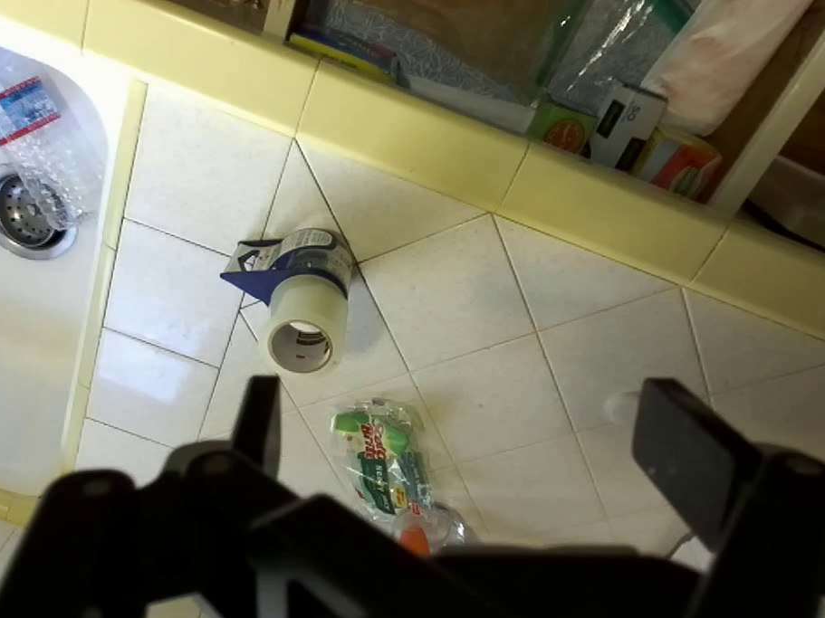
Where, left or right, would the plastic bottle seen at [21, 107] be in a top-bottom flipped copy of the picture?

Left.

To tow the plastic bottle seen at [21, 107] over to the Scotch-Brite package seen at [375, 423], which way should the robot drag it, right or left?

Right.

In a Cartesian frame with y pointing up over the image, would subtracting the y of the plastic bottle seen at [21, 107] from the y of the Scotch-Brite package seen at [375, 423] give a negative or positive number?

Negative.

